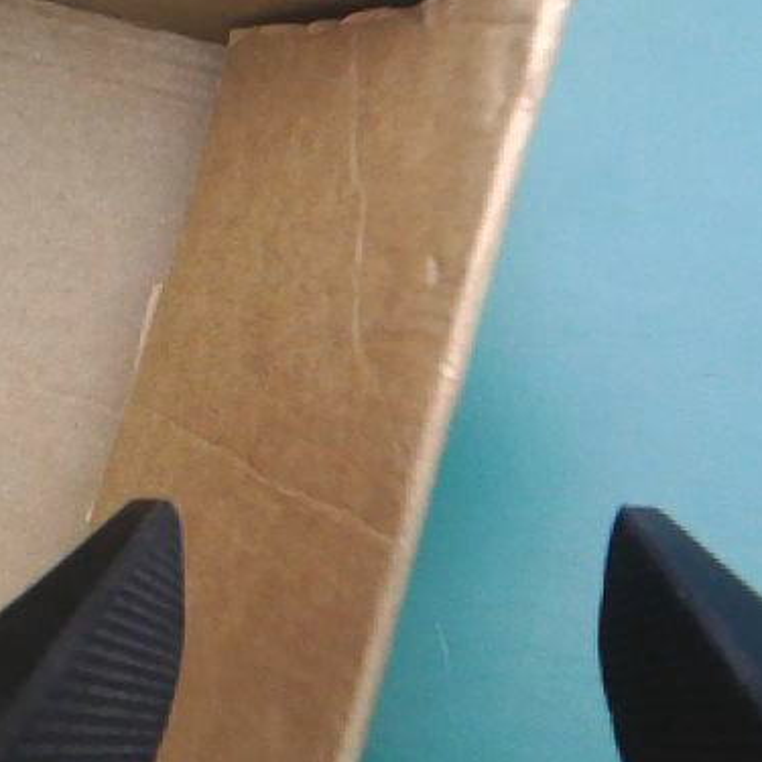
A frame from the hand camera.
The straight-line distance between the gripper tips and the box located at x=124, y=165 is 16.5 cm.
